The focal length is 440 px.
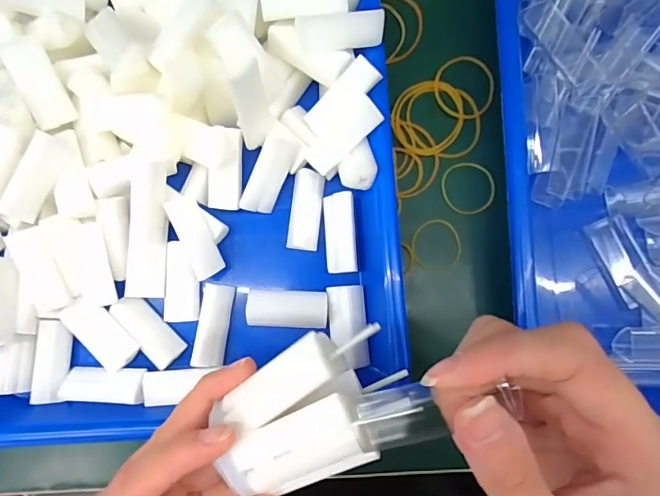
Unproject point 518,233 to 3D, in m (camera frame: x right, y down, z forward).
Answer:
(0.102, -0.008, 0.247)

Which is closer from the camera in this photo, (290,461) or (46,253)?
(290,461)

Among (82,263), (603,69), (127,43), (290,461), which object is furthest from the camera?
(603,69)

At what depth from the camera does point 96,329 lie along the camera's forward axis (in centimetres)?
23.4

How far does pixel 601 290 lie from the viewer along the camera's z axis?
0.28 m

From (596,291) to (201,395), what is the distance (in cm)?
24.0

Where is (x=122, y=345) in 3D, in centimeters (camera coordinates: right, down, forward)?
(-11.6, 5.4, 23.8)

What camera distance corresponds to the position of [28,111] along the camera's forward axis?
0.721 ft

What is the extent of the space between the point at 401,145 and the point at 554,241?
107 millimetres

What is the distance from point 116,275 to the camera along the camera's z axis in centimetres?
23.7

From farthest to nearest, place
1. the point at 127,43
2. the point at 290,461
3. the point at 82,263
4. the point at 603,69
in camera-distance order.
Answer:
the point at 603,69 > the point at 82,263 > the point at 127,43 > the point at 290,461

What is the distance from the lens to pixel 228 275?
25.9 centimetres

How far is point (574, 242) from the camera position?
277mm

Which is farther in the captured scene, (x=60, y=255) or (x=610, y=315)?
(x=610, y=315)

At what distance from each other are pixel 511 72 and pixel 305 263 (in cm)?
16.0

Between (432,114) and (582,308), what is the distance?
0.15m

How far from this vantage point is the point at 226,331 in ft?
0.82

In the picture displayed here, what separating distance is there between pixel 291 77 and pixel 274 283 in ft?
0.40

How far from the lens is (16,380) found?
0.772 feet

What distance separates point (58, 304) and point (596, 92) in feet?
1.07

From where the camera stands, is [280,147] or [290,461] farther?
[280,147]

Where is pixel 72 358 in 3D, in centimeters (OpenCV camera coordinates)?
(-14.9, 6.4, 24.5)

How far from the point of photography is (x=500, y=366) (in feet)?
0.46
